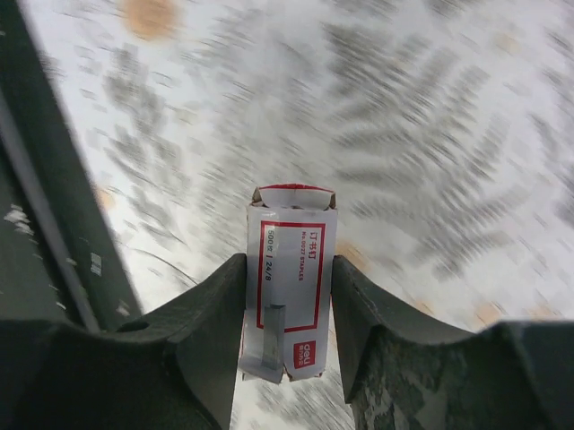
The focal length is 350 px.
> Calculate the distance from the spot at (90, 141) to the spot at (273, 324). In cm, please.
14.6 centimeters
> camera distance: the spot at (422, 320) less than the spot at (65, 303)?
Yes
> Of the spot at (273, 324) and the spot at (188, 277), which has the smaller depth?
The spot at (273, 324)
